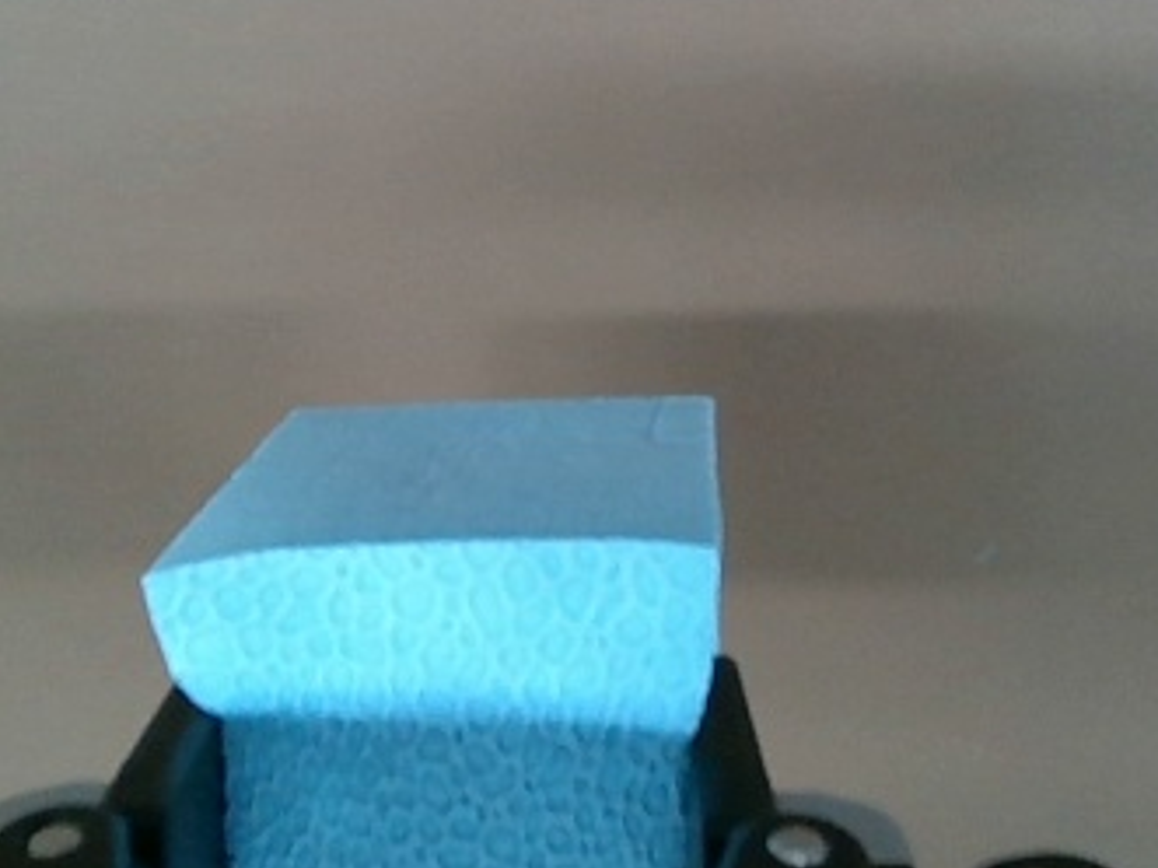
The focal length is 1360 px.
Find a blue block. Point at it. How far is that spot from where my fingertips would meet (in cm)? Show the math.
Where the fingertips would meet: pixel (472, 726), depth: about 16.4 cm
Blue block: pixel (439, 614), depth: about 13.5 cm
Forward = object depth - fingertip depth = 13.5 - 16.4 = -2.9 cm
Right of the fingertips: about -0.1 cm
Down from the fingertips: about -2.2 cm
Distance = sqrt(forward^2 + right^2 + down^2) = sqrt((-2.9)^2 + (-0.1)^2 + (-2.2)^2) = 3.6 cm
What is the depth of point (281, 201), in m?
0.30
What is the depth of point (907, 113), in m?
0.30
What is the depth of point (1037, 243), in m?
0.31
